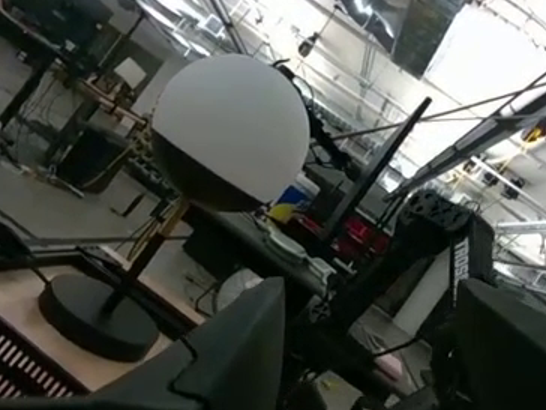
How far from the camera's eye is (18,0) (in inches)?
168.85

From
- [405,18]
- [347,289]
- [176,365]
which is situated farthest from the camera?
[405,18]

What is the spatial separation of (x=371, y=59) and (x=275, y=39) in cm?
100.1

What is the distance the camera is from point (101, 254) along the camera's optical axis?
1.045m

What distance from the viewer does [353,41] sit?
4887 millimetres

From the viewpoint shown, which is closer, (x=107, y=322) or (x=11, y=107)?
(x=107, y=322)

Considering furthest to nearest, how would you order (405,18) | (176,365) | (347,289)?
(405,18) → (347,289) → (176,365)

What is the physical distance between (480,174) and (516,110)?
1.361 meters

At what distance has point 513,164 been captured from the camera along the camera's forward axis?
4.668 m

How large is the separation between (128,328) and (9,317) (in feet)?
0.564

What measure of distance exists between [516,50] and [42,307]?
3.799m

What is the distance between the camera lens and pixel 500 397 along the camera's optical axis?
7.9cm

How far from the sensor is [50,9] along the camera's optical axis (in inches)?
170.43

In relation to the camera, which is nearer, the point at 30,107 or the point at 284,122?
the point at 284,122

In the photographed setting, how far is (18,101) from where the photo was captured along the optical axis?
4303 mm

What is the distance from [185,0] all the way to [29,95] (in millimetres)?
1748

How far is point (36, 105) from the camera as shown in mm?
4352

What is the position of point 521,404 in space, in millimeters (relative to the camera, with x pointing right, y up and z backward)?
(39, -32, -72)

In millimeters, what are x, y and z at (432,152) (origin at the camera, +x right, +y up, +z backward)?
(1597, 524, -4713)

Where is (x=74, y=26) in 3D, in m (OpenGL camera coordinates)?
(-1.676, 1.520, -4.369)

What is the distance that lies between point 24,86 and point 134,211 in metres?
1.353

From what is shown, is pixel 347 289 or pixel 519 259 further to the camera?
pixel 519 259

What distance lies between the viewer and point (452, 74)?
437.2 cm
